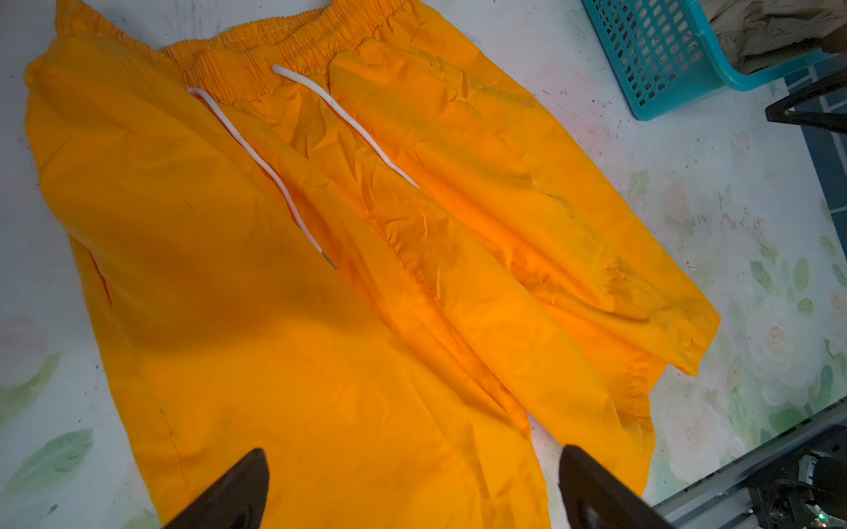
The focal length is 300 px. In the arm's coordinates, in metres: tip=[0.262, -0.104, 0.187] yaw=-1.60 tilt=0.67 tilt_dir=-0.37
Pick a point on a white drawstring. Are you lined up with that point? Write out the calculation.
White drawstring: at (266, 167)
Spot straight below the gripper: (361, 386)
Gap right in the image: about -0.082 m
Gap up in the image: about 0.170 m
Image right, in the arm's axes = (cos(yaw), sin(yaw)) = (cos(-1.60), sin(-1.60)) = (-0.029, -1.000)
Image up, in the arm's axes = (-sin(yaw), cos(yaw)) = (1.000, -0.029)
Move = gap right * image right + gap up * image up = -0.082 * (-0.029, -1.000) + 0.170 * (1.000, -0.029) = (0.172, 0.077) m
Target = tip + move = (0.262, -0.104) + (0.172, 0.077) = (0.434, -0.027) m
Length of the move = sqrt(0.172^2 + 0.077^2) = 0.188 m
Lined up (within 0.02 m)? 0.188 >= 0.02, so no
